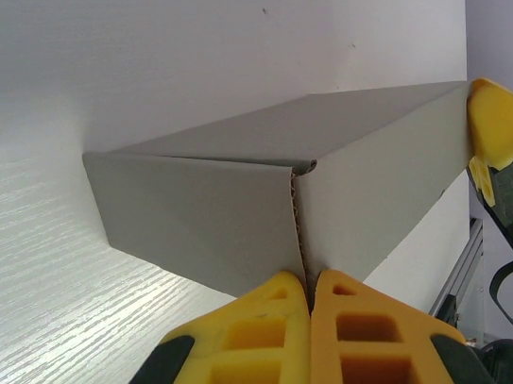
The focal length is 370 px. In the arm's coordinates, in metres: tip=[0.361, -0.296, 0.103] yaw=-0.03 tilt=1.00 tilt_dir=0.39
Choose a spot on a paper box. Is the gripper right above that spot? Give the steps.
Paper box: pixel (283, 194)
Going straight down, the gripper lands at: (220, 266)
Offset right in the picture ≈ -0.009 m (measured parallel to the ground, though from here the point appears right of the landing spot)
Offset up in the picture ≈ 0.027 m
Picture right, in the arm's axes = (cos(yaw), sin(yaw)) = (cos(-0.03), sin(-0.03)) = (1.000, -0.030)
Picture up, in the arm's axes = (-sin(yaw), cos(yaw)) = (0.030, 1.000)
Move = offset right * picture right + offset up * picture up = -0.009 * (1.000, -0.030) + 0.027 * (0.030, 1.000) = (-0.008, 0.027) m
Goal = tip + move = (0.361, -0.296) + (-0.008, 0.027) = (0.353, -0.269) m
Length of the move = sqrt((-0.008)^2 + 0.027^2) = 0.028 m
Lined up (within 0.02 m)? 0.028 >= 0.02, so no
